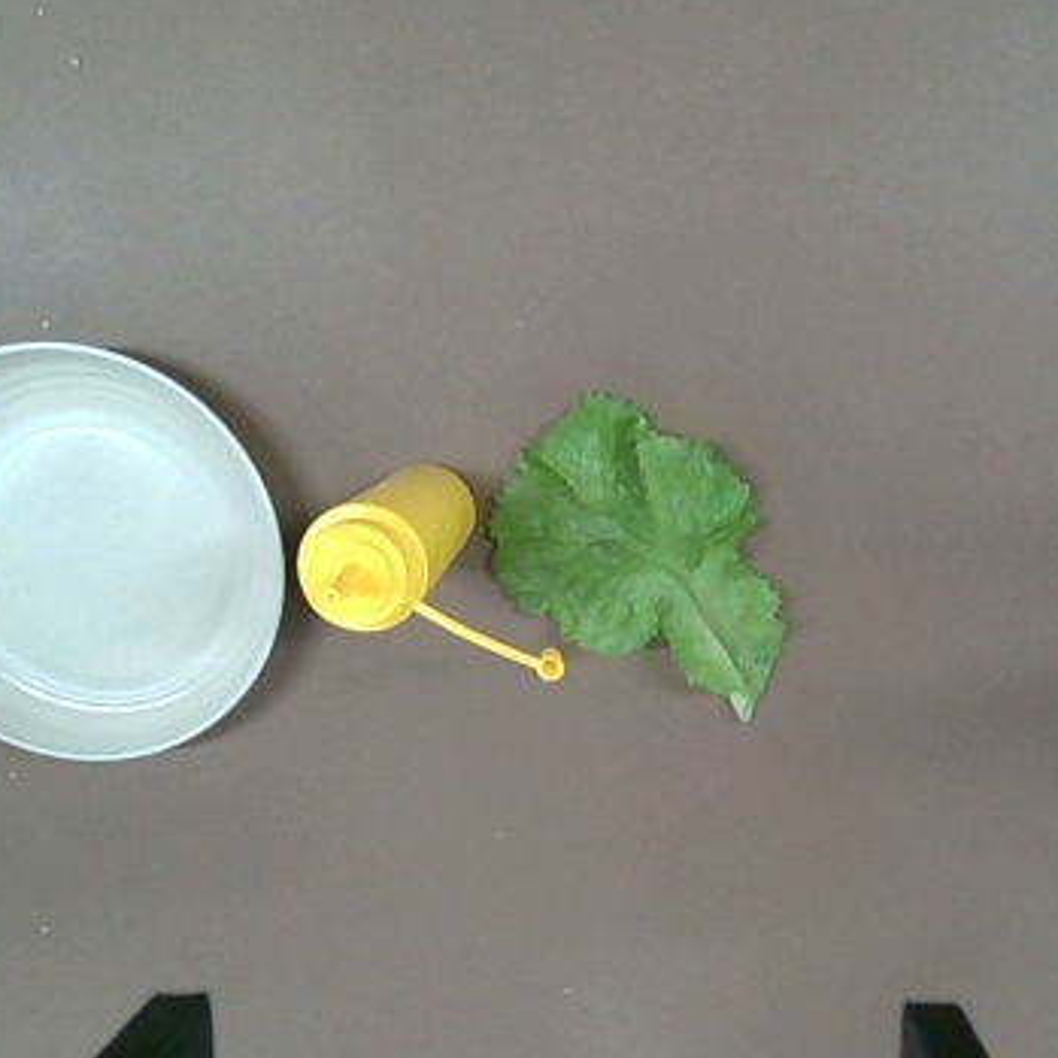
Estimate how far from the lens the green lettuce leaf is. A rough figure will do. Answer in a sentence.

The z-distance from the camera to the green lettuce leaf is 546 mm.

Could you tell me the width of the green lettuce leaf? A rough figure will do. Answer in a sentence.

The estimated width of the green lettuce leaf is 140 mm.

Report the depth value at the yellow squeeze bottle. A rough figure will do. Answer in a sentence.

From the lens, the yellow squeeze bottle is about 411 mm away.

